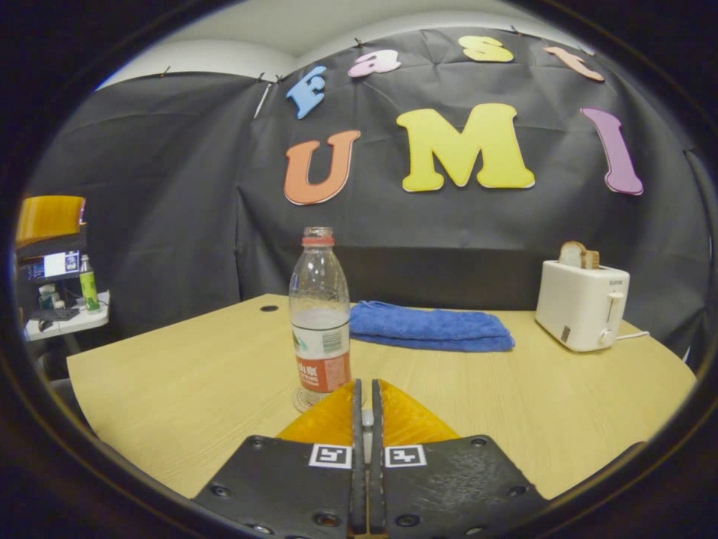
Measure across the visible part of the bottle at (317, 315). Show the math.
Actual size ≈ 5.5 cm
Edges: (291, 318), (349, 312)
Size in pixels = √((349 - 291)² + (318 - 312)²) = 58 px
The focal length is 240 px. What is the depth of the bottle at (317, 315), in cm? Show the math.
Depth = focal length · actual size / size in pixels = 240 · 5.5 / 58 = 22.8 cm
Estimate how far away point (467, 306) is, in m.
0.581
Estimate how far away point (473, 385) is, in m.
0.274
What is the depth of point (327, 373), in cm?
21.6
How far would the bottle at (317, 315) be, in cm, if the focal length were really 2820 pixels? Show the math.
Depth = focal length · actual size / size in pixels = 2820 · 5.5 / 58 = 267.4 cm
